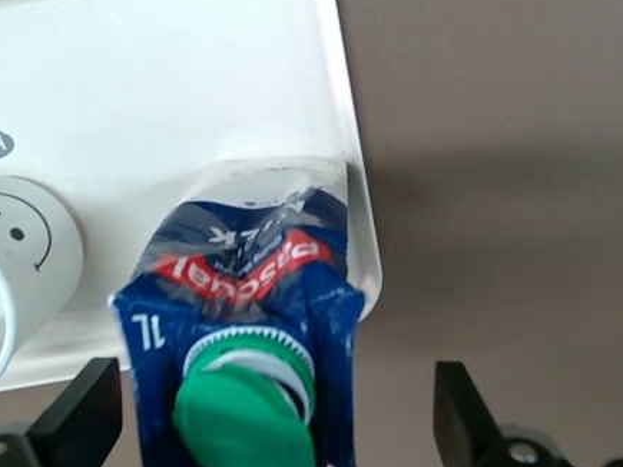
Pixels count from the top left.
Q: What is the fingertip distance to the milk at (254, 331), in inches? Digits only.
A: 1.8
